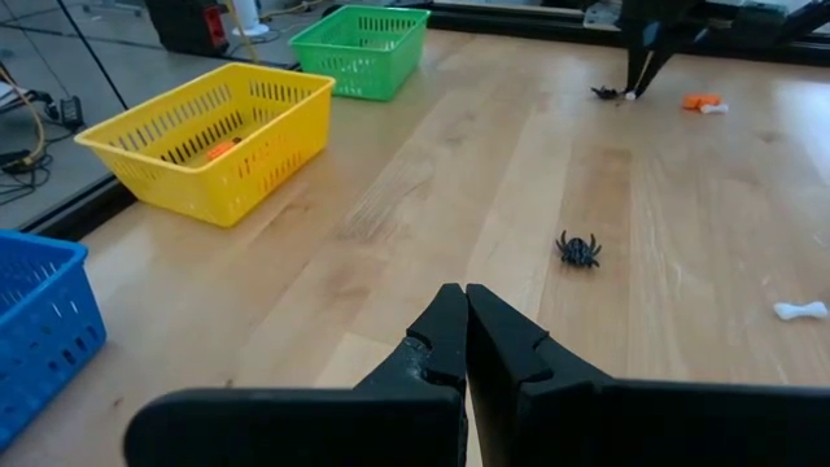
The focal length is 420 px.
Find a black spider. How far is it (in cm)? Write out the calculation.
Location: (580, 252)
Edge pixels: (560, 247), (598, 251)
Size in the image = √((598 − 560)² + (251 − 247)²) = 38 px
True size ≈ 2.4 cm
Distance = focal length × true size ÷ size in the image = 420 × 2.4 ÷ 38 = 26.5 cm
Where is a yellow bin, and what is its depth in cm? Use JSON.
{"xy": [257, 105], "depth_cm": 37.6}
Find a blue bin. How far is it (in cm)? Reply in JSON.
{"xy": [53, 335], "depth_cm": 18.6}
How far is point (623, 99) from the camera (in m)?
0.432
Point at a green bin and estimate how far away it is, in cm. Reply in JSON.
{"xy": [358, 34], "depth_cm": 51.8}
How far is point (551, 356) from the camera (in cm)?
6.6
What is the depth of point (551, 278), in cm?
24.8
